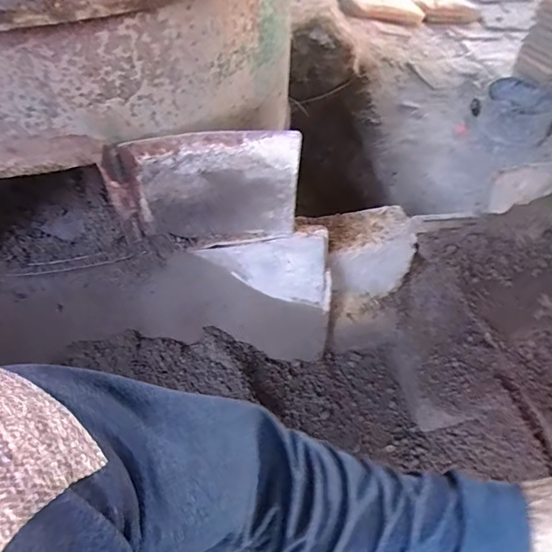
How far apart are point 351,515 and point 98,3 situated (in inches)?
30.22

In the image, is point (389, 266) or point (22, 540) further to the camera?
point (389, 266)

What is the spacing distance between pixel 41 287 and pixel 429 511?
40.13 inches

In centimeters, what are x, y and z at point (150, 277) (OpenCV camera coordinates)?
(-33.1, 0.5, 114.5)

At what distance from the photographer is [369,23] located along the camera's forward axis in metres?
2.482

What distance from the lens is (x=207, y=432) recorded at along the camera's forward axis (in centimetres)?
31.7

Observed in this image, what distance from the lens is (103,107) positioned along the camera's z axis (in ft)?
2.653

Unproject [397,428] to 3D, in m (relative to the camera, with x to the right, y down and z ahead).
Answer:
(0.382, 0.480, 1.364)

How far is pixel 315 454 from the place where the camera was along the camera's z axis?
0.399 meters

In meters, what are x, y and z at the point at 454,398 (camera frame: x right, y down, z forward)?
(0.543, 0.373, 1.315)

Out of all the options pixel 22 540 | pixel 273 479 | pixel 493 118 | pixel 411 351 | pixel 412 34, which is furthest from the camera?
pixel 412 34

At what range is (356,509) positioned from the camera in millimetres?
377

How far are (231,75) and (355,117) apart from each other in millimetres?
1359

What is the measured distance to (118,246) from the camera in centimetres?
107.5

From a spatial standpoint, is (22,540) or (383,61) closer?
(22,540)

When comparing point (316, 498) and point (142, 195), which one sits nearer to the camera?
point (316, 498)

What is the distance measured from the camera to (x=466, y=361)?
1357mm

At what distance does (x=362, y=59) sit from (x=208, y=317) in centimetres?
157.9

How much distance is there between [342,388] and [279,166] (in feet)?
2.659

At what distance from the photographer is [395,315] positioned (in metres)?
1.485

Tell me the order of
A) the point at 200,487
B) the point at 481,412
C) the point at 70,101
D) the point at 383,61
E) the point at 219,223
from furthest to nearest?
the point at 383,61, the point at 481,412, the point at 219,223, the point at 70,101, the point at 200,487

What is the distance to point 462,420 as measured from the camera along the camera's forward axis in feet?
4.237

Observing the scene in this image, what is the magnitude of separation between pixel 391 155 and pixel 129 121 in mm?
1354
